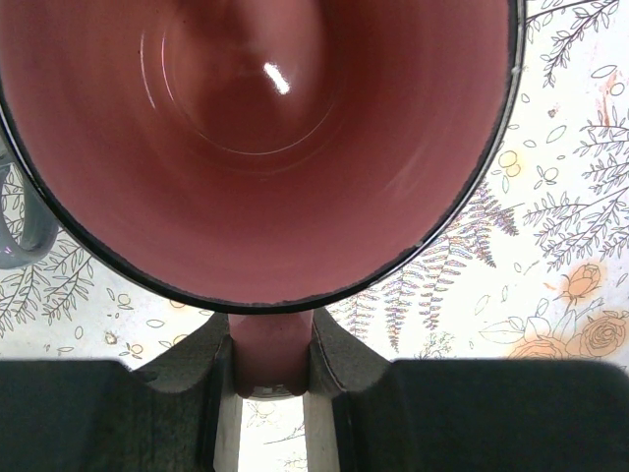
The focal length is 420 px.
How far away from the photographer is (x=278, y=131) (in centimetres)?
14.7

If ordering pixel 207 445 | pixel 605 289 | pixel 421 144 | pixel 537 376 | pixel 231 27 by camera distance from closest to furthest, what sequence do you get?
pixel 537 376, pixel 207 445, pixel 421 144, pixel 231 27, pixel 605 289

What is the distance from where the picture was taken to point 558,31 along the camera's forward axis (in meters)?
0.191

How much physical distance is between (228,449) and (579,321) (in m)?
0.217

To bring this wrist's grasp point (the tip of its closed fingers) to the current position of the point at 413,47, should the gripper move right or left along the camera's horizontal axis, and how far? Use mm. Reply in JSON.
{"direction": "right", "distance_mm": 36}

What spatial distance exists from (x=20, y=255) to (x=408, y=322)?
179 mm

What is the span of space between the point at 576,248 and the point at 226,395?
0.205 meters

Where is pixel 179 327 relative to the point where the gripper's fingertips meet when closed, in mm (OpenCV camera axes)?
(-55, 26, 60)

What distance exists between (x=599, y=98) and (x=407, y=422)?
0.217 meters

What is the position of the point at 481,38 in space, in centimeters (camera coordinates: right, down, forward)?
(3.0, -3.6, 7.9)

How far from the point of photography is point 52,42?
0.253ft

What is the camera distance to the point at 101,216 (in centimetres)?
7.8

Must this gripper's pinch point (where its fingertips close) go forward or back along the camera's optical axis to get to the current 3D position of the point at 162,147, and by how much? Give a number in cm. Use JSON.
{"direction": "back", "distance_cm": 3.3}

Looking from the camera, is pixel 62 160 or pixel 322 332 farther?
pixel 322 332

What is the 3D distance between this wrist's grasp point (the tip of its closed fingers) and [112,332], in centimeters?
10.8

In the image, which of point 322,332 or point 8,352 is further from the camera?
point 8,352

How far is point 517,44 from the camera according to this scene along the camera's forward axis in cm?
7.5

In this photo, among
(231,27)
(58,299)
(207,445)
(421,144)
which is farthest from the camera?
(58,299)

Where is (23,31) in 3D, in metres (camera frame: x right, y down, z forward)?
(-0.050, -0.035, 0.068)

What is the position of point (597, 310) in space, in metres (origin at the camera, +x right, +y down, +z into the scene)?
(0.154, 0.041, 0.241)

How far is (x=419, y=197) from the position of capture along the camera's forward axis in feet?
0.296

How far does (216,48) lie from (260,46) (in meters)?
0.014

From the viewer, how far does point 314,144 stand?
0.138 meters

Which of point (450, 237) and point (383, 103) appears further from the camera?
point (450, 237)

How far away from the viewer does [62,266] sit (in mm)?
191

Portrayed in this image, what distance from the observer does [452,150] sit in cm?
8.7

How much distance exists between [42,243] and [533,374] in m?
0.148
